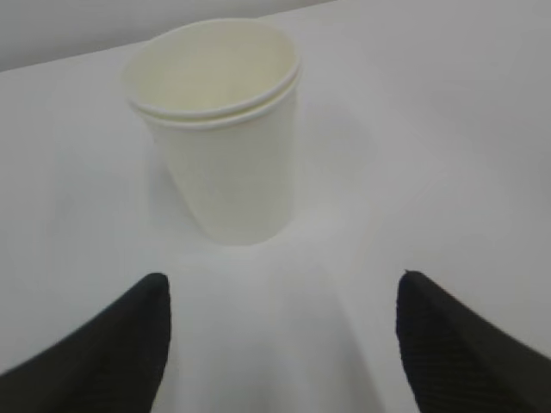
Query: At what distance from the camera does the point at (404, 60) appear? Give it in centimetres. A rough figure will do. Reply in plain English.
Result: The camera sees the point at (404, 60) at a depth of 32 cm.
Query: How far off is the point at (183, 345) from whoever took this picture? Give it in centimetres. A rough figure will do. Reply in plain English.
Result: The point at (183, 345) appears at a camera distance of 17 cm.
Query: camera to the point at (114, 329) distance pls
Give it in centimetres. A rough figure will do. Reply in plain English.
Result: In this image, the depth of the point at (114, 329) is roughly 8 cm.
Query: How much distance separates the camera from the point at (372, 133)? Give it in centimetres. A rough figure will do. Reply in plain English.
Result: The camera is separated from the point at (372, 133) by 26 cm.
